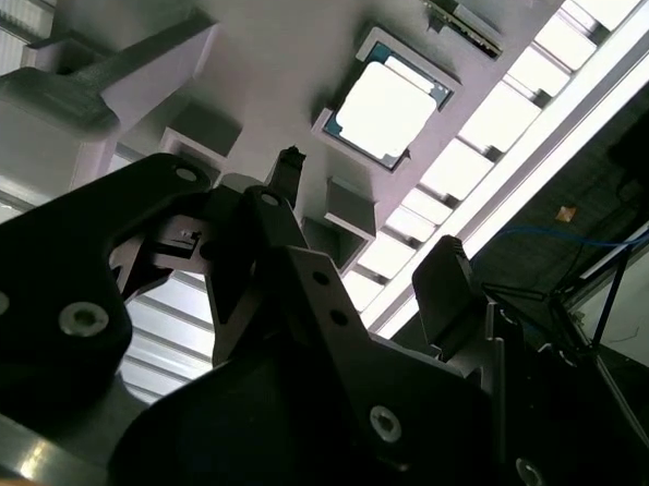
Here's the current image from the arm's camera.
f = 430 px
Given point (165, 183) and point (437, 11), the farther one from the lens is point (437, 11).
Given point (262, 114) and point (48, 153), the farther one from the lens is point (262, 114).
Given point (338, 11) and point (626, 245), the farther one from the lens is point (626, 245).
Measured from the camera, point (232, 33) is 22.3 cm away.
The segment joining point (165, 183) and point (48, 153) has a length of 4.0 cm.
